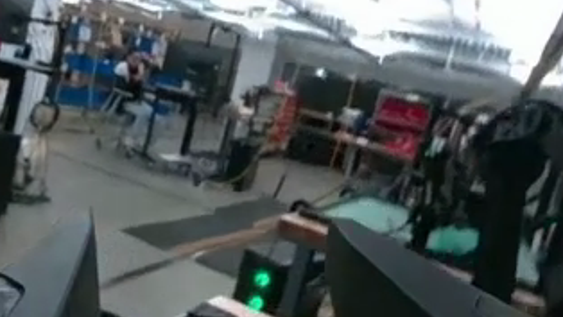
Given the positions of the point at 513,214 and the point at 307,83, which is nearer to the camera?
the point at 513,214

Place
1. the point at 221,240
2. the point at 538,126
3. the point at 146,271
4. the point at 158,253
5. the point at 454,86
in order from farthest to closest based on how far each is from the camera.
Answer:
the point at 454,86, the point at 221,240, the point at 158,253, the point at 146,271, the point at 538,126

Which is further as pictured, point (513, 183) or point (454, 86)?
point (454, 86)

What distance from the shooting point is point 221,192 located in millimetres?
5087

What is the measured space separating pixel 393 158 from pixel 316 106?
0.799 meters

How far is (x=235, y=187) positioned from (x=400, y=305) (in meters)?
5.289

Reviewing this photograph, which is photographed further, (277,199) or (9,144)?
(277,199)

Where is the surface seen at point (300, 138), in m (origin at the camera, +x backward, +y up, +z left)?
(-5.272, 0.179, -0.149)

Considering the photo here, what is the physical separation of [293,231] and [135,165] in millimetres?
3739

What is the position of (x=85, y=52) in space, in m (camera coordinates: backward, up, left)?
(-5.161, 0.980, 1.816)

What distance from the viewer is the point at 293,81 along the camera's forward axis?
17.361ft

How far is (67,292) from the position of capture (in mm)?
66

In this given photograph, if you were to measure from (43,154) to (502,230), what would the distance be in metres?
3.718

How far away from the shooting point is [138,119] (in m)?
5.371

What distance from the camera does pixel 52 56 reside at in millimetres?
4366

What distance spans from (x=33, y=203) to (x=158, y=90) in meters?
1.822

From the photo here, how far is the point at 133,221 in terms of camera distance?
3919 millimetres

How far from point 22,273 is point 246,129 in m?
5.208

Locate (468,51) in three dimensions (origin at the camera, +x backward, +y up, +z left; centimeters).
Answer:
(-510.5, 90.6, -154.6)

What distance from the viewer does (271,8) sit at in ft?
17.324

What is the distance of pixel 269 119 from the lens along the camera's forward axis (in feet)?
17.299

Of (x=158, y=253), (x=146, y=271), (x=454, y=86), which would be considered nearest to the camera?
(x=146, y=271)

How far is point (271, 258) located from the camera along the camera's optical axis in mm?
2558
